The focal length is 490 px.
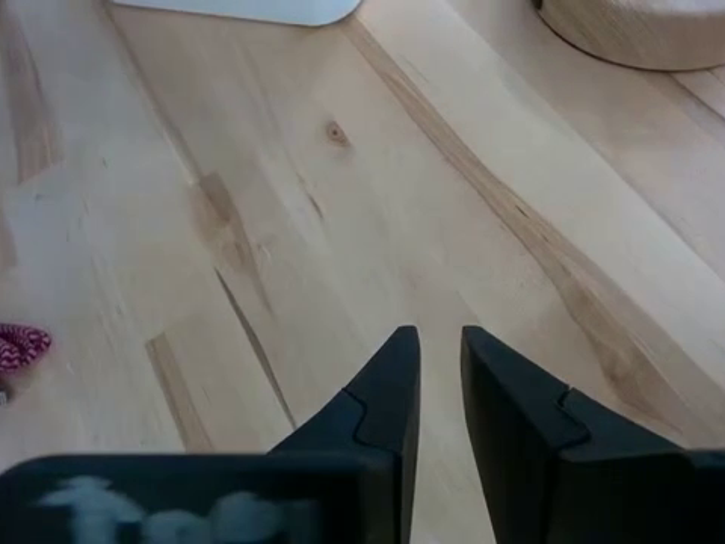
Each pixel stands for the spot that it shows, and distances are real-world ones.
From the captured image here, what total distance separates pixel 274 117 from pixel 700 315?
0.22 m

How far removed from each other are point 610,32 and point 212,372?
0.765ft

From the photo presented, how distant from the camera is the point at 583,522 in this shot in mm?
55

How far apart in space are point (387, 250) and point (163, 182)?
0.13 m

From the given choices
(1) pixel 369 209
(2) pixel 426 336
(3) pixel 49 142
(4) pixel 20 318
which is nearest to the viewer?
(2) pixel 426 336

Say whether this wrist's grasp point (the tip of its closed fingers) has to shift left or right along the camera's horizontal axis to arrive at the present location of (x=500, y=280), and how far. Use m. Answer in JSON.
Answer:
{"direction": "right", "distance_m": 0.039}

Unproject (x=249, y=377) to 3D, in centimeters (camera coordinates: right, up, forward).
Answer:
(-4.7, -4.5, 21.4)

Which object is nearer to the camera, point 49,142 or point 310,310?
point 310,310

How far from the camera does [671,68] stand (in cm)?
21.4

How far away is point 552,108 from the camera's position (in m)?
0.23

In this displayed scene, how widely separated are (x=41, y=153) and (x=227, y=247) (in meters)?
0.14

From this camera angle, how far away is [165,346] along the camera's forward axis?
0.748 feet

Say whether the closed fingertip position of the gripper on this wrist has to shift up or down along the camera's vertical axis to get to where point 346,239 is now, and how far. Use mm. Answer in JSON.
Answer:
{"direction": "up", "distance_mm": 33}

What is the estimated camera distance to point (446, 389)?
193mm

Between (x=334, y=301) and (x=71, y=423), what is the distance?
127 mm

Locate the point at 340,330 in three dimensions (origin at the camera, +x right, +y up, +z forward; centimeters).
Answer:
(-0.9, -2.5, 21.2)

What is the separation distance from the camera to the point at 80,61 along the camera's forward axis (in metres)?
0.31

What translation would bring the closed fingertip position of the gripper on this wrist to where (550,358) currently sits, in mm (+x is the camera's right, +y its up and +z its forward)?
(54, -16, 79)

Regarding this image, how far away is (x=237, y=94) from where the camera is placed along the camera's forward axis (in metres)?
0.27

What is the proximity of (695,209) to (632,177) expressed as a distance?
29 mm

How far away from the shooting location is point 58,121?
0.972 ft

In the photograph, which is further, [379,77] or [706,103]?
[379,77]

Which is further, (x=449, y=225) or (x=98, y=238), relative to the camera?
(x=98, y=238)

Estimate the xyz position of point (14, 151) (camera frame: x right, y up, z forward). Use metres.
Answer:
(-0.198, 0.069, 0.295)

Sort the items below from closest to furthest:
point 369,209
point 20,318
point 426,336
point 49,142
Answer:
1. point 426,336
2. point 369,209
3. point 20,318
4. point 49,142

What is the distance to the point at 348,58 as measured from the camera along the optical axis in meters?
0.27

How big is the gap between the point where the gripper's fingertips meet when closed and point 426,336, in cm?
9.4
